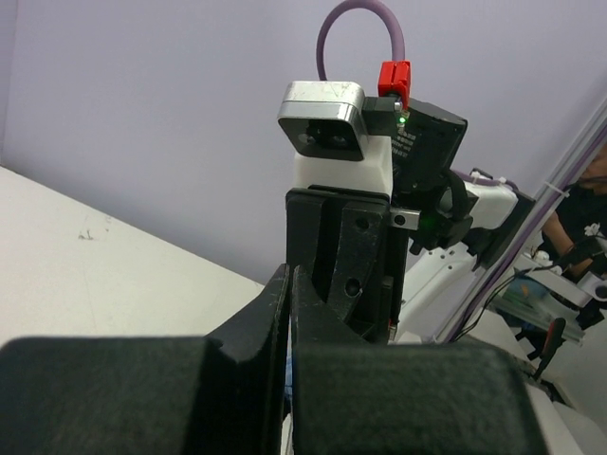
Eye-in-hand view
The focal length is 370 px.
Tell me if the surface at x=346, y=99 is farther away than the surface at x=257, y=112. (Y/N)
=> N
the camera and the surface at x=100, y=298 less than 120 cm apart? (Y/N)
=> Y
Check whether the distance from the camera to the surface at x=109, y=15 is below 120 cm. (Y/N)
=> Y
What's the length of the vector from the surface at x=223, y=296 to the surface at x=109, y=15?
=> 55.7 cm
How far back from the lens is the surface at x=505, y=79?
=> 62.4 cm
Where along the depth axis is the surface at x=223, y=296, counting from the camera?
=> 69.3 cm
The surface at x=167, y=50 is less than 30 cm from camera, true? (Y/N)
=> N
